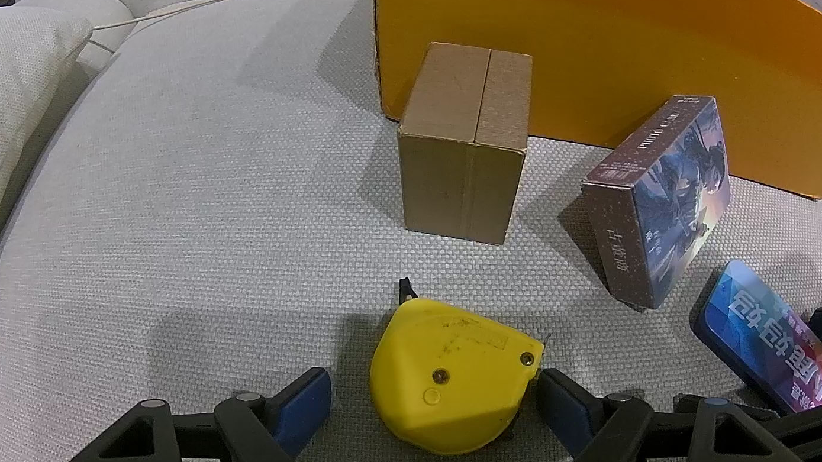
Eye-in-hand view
In this image, is the brown textured box @ column 463, row 129 narrower than 0.98 inches? No
How far from the camera would you say the brown textured box @ column 463, row 129 is? A rough figure will do. 5 inches
